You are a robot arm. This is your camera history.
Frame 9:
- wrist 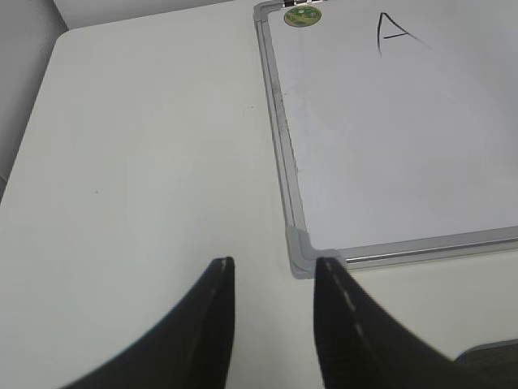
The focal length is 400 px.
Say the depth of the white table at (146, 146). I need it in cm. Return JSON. {"estimate_cm": 48.0}
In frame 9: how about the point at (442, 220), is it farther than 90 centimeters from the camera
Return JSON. {"estimate": false}
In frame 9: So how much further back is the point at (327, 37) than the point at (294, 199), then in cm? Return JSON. {"estimate_cm": 14.9}
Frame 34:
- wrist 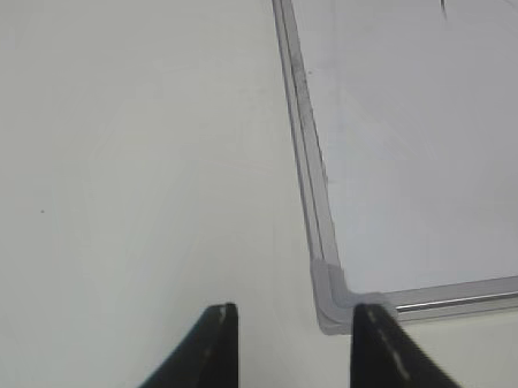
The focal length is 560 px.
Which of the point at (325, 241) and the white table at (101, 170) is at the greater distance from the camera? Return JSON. {"estimate": "white table at (101, 170)"}
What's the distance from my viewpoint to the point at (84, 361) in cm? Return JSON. {"estimate_cm": 36.8}
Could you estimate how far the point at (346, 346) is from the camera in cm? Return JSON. {"estimate_cm": 35.1}
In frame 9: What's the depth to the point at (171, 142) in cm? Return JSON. {"estimate_cm": 47.9}
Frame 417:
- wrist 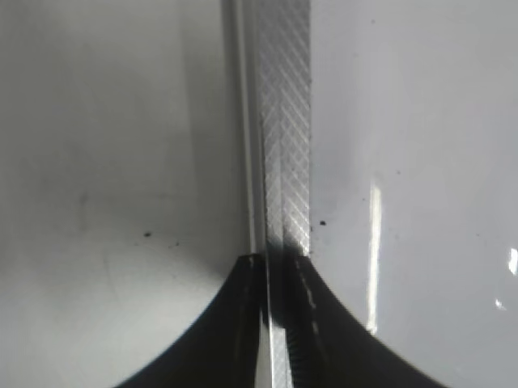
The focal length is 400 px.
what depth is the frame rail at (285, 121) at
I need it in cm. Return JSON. {"estimate_cm": 10.2}
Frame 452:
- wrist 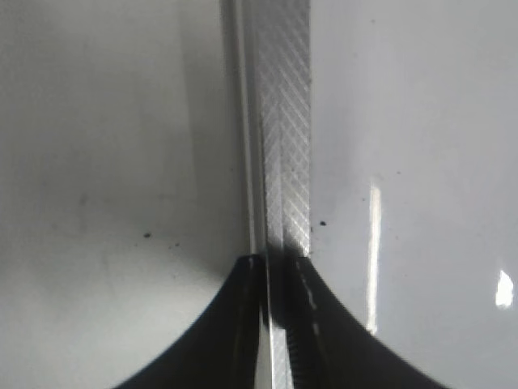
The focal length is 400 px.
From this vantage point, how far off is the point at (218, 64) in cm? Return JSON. {"estimate_cm": 9.7}
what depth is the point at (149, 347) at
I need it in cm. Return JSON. {"estimate_cm": 11.9}
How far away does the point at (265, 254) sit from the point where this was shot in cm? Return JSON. {"estimate_cm": 11.0}
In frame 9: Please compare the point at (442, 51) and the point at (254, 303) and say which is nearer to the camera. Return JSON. {"estimate": "point at (254, 303)"}
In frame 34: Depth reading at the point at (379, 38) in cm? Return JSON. {"estimate_cm": 51.7}
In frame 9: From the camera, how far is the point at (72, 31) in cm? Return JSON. {"estimate_cm": 65.0}
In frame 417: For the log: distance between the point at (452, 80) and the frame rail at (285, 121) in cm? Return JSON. {"estimate_cm": 5.5}
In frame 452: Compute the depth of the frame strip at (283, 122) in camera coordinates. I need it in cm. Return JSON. {"estimate_cm": 10.3}
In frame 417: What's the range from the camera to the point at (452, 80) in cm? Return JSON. {"estimate_cm": 11.8}
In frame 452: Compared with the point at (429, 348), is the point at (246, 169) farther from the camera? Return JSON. {"estimate": false}
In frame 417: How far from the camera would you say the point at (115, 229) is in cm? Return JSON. {"estimate_cm": 10.3}
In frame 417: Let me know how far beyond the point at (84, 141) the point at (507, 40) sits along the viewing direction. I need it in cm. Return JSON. {"estimate_cm": 2.6}
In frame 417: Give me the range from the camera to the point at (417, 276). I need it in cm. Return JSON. {"estimate_cm": 13.7}
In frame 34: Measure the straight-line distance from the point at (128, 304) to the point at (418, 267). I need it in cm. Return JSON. {"estimate_cm": 19.7}
